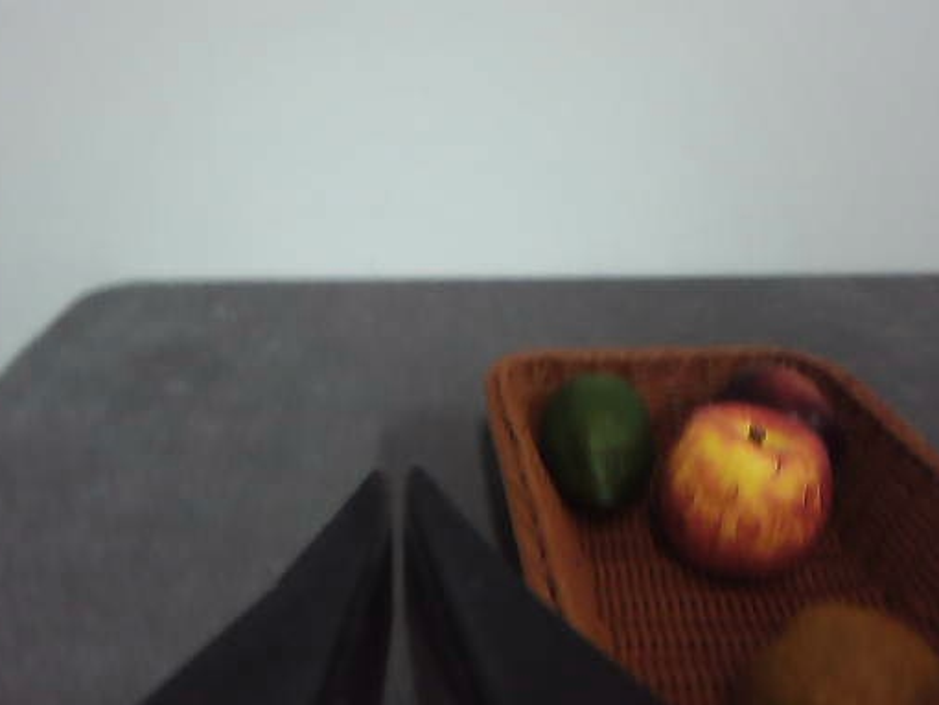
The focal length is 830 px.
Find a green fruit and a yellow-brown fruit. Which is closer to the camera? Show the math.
Green fruit: pixel (597, 439), depth ~ 39.9 cm
Yellow-brown fruit: pixel (844, 670), depth ~ 26.8 cm
Depths: 26.8 < 39.9
Closer: yellow-brown fruit
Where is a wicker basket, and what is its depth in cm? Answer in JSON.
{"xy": [903, 512], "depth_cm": 37.4}
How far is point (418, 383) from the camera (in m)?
0.57
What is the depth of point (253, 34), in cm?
67.5
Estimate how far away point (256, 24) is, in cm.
67.2
